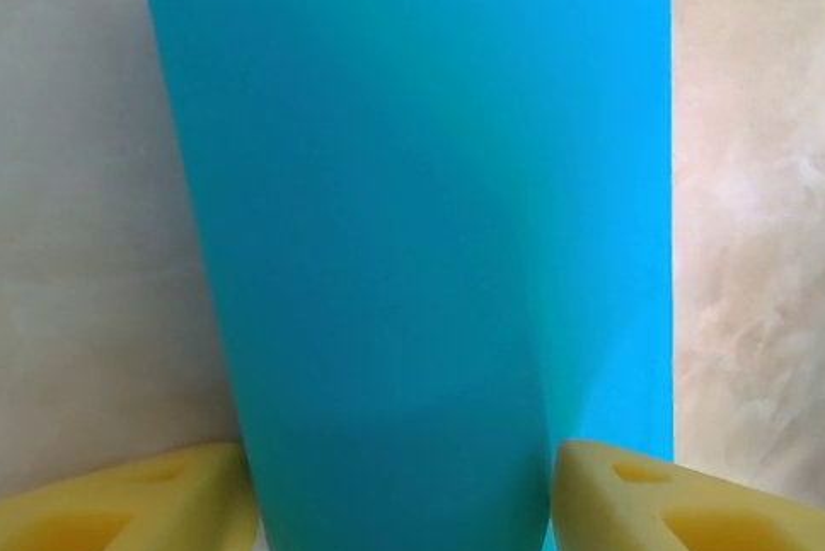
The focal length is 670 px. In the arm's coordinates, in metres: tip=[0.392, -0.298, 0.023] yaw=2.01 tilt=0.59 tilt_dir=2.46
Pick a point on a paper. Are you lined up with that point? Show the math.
Paper: at (418, 237)
Where the gripper would land: (397, 469)
Error right in the picture ≈ 0.001 m
Error up in the picture ≈ 0.034 m
Picture right, in the arm's axes = (cos(yaw), sin(yaw)) = (cos(2.01), sin(2.01)) = (-0.425, 0.905)
Picture up, in the arm's axes = (-sin(yaw), cos(yaw)) = (-0.905, -0.425)
Move = error right × picture right + error up × picture up = 0.001 × (-0.425, 0.905) + 0.034 × (-0.905, -0.425) = (-0.031, -0.014) m
New position = tip + move = (0.392, -0.298) + (-0.031, -0.014) = (0.361, -0.312) m
Length of the move = √((-0.031)² + (-0.014)²) = 0.034 m
Lined up (within 0.02 m)? 0.034 ≥ 0.02, so no
